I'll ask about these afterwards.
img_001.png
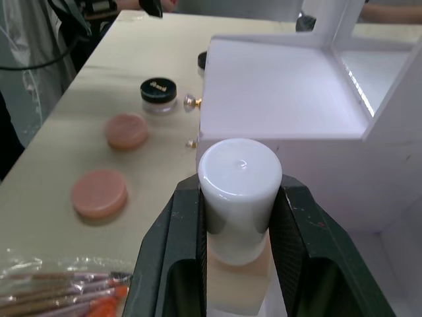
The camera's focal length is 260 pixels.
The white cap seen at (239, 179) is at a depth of 8 centimeters.
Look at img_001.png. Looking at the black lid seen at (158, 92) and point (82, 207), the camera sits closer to point (82, 207).
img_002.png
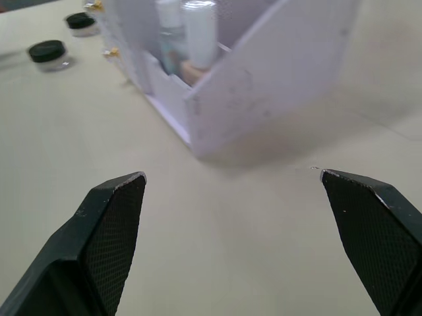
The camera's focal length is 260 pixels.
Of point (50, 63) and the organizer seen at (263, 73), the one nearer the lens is the organizer seen at (263, 73).
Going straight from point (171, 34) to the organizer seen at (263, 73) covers 9 centimeters.
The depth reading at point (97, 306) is 6 centimeters.
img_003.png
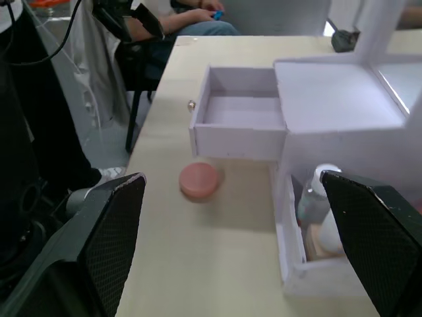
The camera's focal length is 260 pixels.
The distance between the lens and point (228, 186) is 37 centimeters.
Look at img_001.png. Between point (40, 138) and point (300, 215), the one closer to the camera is point (300, 215).
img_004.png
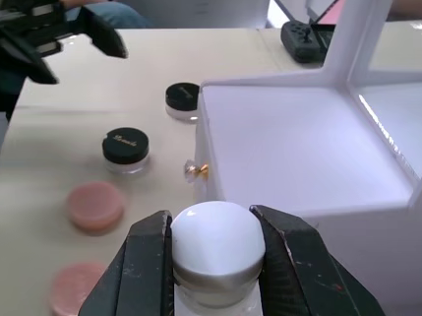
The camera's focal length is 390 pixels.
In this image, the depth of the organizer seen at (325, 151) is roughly 28 centimeters.
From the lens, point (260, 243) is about 8 centimeters away.
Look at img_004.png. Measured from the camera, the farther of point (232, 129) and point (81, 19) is point (81, 19).
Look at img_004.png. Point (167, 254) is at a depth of 8 centimeters.
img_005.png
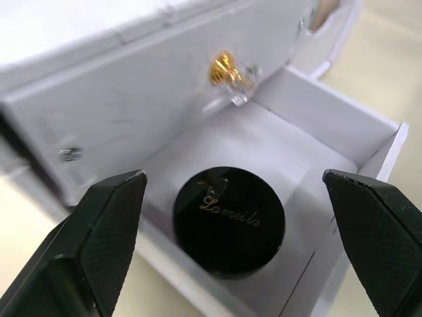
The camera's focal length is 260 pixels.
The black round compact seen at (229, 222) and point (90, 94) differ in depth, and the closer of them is point (90, 94).
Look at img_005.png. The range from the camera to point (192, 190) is 10 centimeters.
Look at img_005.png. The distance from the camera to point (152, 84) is 9 centimeters.
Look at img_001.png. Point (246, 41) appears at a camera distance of 27 centimeters.
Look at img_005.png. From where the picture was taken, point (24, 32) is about 7 centimeters away.
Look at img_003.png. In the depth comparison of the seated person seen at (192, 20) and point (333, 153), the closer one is point (333, 153).
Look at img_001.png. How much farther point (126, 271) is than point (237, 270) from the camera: 12 centimeters.
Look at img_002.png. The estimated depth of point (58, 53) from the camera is 39 centimeters.
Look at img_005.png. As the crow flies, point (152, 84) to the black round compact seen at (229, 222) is 6 centimeters.
